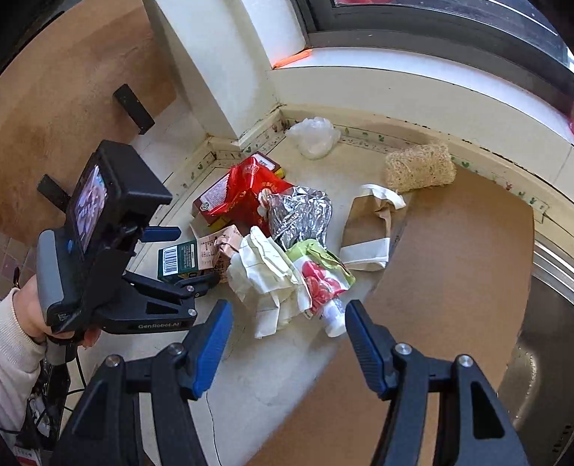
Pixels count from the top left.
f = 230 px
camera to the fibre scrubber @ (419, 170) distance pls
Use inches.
7.7 in
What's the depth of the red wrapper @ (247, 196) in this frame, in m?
0.244 m
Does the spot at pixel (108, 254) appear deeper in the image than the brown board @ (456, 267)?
no
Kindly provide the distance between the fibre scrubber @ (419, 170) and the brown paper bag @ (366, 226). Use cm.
8.2 cm
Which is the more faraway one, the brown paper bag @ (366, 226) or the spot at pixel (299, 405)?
the brown paper bag @ (366, 226)
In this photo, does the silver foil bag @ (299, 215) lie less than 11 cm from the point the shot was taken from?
no
